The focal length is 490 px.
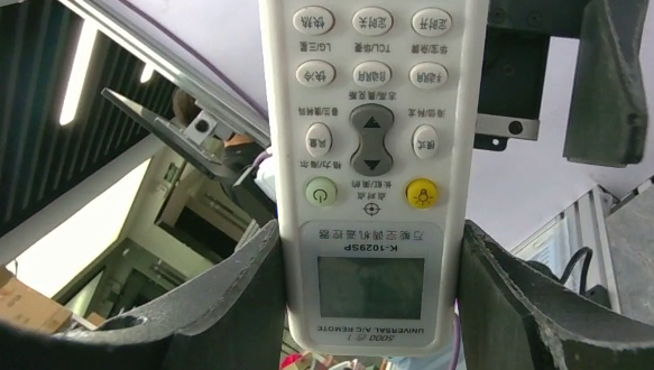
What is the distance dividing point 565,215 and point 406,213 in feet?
2.34

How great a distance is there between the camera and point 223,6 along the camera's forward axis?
2.550ft

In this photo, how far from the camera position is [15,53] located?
2.84 m

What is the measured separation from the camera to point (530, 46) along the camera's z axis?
20.7cm

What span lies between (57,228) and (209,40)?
152.17 inches

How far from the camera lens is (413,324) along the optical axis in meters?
0.14

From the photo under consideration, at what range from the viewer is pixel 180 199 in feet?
16.09

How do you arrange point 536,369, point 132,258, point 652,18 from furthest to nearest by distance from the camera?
point 132,258, point 652,18, point 536,369

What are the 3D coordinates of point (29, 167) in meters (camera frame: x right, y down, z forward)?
(-2.068, -0.125, 3.624)

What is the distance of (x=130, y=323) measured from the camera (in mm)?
76

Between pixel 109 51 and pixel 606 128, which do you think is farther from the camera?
pixel 109 51

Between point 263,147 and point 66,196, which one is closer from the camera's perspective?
point 263,147

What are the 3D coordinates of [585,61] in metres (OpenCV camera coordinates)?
(0.093, -0.045, 0.164)

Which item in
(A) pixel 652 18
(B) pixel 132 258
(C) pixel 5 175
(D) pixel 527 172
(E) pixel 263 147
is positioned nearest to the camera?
(A) pixel 652 18

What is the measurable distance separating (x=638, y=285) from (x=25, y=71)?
10.994 feet

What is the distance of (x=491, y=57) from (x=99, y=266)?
5212mm

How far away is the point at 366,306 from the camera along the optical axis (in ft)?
0.46

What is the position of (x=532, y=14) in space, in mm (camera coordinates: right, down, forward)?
(86, -72, 193)

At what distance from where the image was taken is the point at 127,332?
0.228 feet

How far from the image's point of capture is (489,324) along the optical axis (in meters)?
0.10

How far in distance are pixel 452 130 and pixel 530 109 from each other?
11.8 centimetres

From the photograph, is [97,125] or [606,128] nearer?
[606,128]

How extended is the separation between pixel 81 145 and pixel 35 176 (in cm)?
41.7
